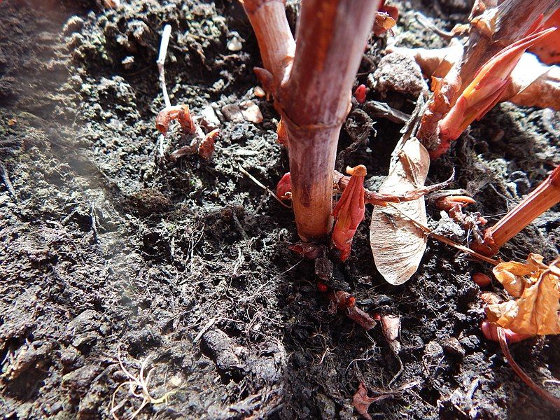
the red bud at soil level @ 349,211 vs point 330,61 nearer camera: Point 330,61
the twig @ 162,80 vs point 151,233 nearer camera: Point 151,233
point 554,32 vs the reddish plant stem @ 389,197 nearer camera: The reddish plant stem @ 389,197
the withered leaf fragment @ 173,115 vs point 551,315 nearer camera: Point 551,315
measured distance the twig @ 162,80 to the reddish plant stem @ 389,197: 84mm
